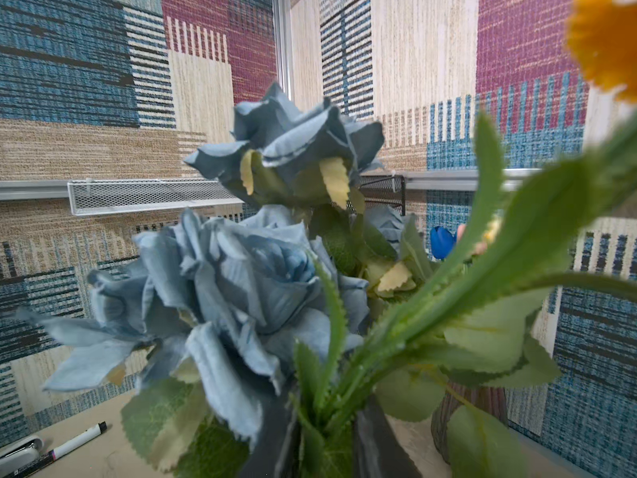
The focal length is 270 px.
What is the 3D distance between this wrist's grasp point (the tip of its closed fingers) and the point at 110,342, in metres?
0.096

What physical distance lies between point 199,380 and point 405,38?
573 millimetres

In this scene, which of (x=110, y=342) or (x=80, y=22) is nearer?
(x=110, y=342)

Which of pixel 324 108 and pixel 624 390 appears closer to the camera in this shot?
pixel 324 108

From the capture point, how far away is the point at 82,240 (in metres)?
0.549

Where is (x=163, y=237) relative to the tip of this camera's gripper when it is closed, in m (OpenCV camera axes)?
(-0.062, -0.050, 0.011)

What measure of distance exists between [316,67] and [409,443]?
0.757m

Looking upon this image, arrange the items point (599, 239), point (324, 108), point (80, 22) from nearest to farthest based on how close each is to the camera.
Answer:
point (324, 108) → point (599, 239) → point (80, 22)

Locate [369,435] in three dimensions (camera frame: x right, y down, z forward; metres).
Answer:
(0.013, 0.045, 0.066)

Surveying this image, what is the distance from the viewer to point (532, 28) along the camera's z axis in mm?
343

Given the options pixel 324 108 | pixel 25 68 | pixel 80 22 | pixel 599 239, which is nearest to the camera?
pixel 324 108

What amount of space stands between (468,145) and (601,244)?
21.6cm

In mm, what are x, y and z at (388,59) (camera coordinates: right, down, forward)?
(135, -324, 510)

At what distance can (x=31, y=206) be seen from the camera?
0.499 metres

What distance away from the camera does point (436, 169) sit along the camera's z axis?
1.593ft

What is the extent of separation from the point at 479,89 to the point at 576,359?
0.400m

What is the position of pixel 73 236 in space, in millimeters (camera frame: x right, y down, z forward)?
(-477, -6, 540)

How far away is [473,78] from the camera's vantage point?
1.334 ft

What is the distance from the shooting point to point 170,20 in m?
0.583

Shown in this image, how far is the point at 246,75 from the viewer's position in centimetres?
70.3

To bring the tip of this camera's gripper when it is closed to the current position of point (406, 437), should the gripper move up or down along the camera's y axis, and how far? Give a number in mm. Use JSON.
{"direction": "down", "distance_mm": 248}

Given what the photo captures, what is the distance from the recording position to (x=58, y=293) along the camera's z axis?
53.9 cm

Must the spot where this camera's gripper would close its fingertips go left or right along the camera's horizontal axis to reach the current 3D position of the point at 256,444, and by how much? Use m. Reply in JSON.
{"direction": "left", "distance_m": 0.017}

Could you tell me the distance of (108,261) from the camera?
58.0cm

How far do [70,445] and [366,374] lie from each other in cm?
61.1

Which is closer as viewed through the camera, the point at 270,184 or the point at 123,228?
the point at 270,184

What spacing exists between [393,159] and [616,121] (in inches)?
12.41
